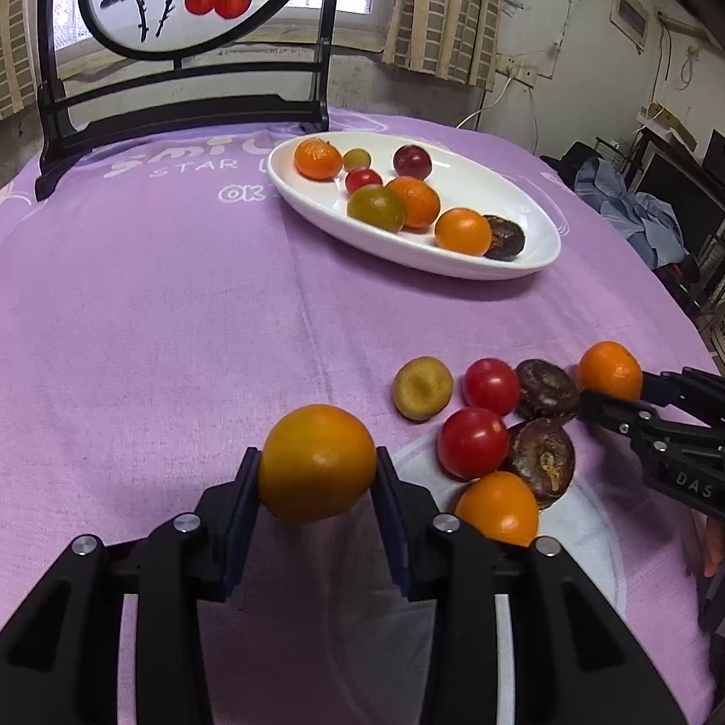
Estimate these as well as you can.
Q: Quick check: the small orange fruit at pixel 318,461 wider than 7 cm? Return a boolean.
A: False
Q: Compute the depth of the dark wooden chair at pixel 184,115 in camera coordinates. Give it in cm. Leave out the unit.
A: 31.5
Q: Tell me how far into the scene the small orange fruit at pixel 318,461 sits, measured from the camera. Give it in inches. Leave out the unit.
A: 3.8
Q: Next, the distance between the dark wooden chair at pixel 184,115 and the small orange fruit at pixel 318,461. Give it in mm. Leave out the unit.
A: 433
